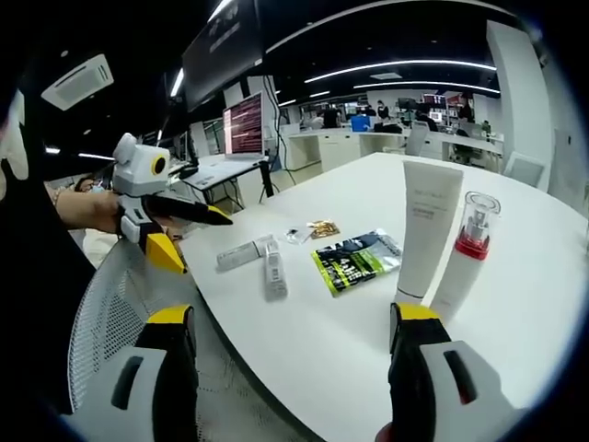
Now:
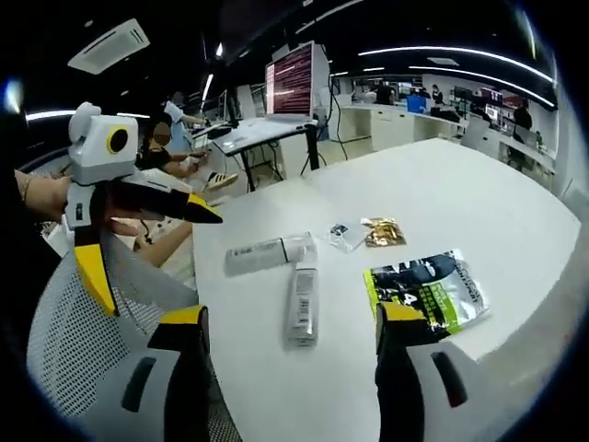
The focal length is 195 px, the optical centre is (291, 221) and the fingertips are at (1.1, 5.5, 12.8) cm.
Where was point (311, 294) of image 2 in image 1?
[278, 265]
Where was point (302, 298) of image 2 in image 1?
[273, 268]
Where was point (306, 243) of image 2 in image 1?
[270, 242]
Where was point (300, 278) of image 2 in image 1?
[270, 258]
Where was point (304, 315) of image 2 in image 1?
[276, 276]
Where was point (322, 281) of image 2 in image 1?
[284, 261]
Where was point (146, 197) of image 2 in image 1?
[176, 207]
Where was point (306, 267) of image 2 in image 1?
[272, 252]
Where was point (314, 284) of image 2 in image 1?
[279, 261]
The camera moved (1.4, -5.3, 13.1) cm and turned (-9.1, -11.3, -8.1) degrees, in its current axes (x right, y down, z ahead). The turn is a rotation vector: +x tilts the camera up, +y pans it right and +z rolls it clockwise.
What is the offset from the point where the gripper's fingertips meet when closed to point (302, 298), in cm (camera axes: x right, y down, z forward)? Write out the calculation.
Match in image 1: (273, 268)
Lens distortion: too large to triangulate
Depth by eye ≈ 18.3 cm
Right of the camera ≈ 1.0 cm
Down from the camera ≈ 7.6 cm
Offset = (right, down, depth) - fingertips = (1.0, 7.6, 18.3) - (1.1, 5.5, 12.8) = (-0.1, 2.1, 5.5) cm
Between the fingers? no
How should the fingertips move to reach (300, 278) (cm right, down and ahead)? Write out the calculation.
Match in image 1: (270, 258)
Lens distortion: small
Without the rotation = (270, 258) rotated by (9.1, 11.3, 8.1) degrees = (306, 226)
Parallax in y = 226 - 278 = -52 px
Pixels from centre = 226 - 221 = 5 px
Depth = (focal length * move down - pixels from centre * move ahead) / parallax = (195 * (-5.3) - 5 * 13.1) / (-52) = (-1033.5 - 65.5) / (-52) = -1099 / (-52) = 21.1 cm
Right of the camera ≈ 1.0 cm
Down from the camera ≈ 6.4 cm
Offset = (right, down, depth) - fingertips = (1.0, 6.4, 21.1) - (1.1, 5.5, 12.8) = (-0.1, 0.9, 8.3) cm
Between the fingers? no
